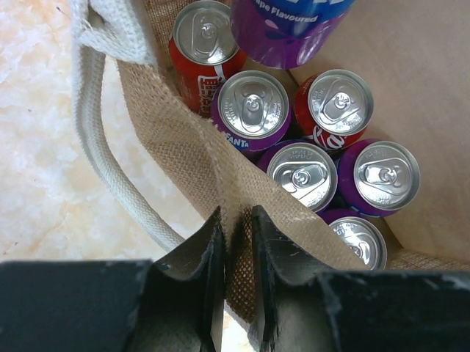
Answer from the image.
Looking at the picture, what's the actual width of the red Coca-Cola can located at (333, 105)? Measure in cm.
6.0 centimetres or so.
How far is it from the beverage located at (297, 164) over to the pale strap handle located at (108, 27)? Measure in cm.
I get 14.8 centimetres.
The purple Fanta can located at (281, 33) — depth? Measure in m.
The purple Fanta can located at (281, 33) sits about 0.141 metres away.
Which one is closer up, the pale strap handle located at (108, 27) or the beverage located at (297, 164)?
the pale strap handle
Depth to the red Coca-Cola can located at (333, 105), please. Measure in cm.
Maybe 21.9 centimetres.
